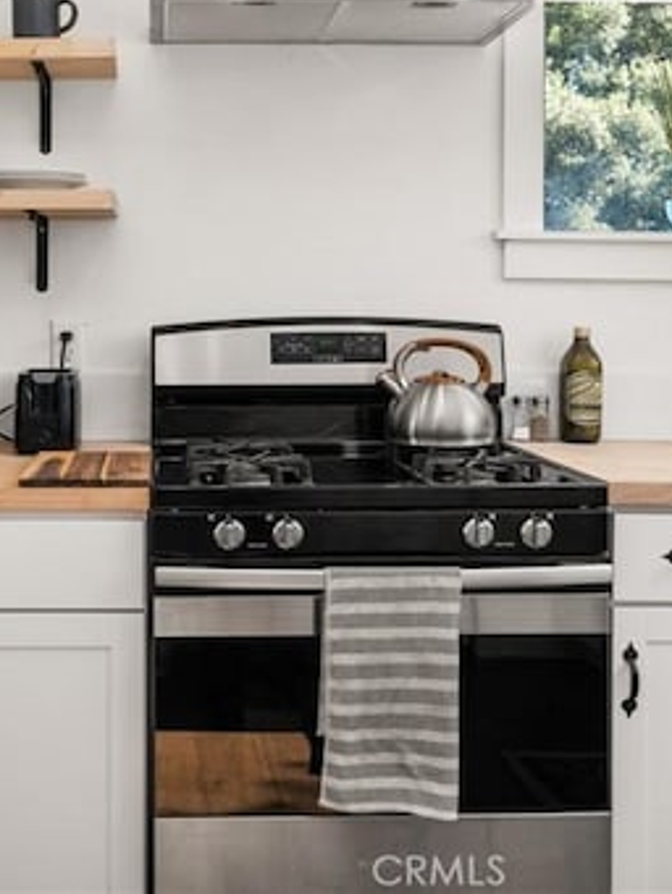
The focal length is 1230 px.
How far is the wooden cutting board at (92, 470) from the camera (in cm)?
236.7
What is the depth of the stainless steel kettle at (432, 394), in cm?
245.5
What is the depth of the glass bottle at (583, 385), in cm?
274.6
